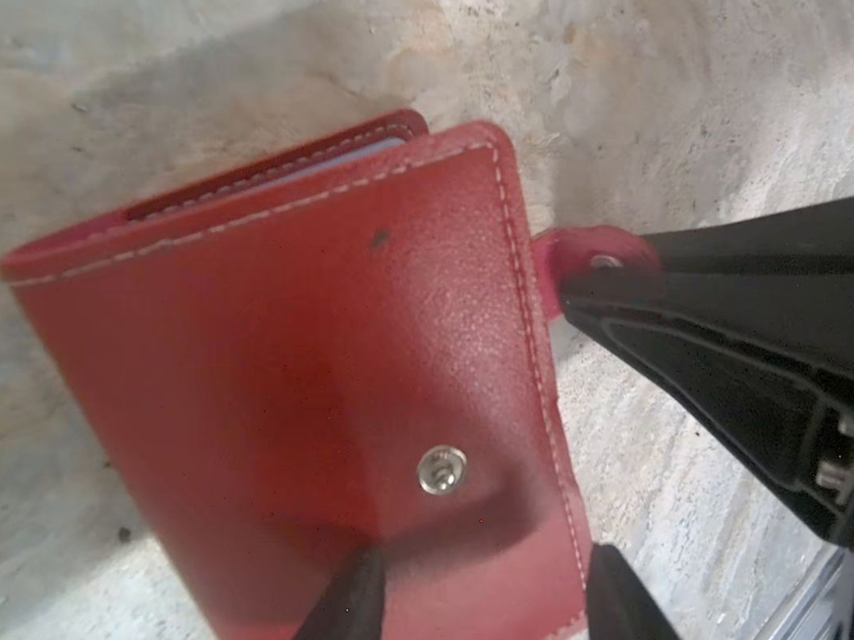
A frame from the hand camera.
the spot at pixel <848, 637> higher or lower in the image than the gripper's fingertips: Lower.
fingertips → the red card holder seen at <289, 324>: 52 mm.
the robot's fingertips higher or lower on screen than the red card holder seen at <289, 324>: Lower.
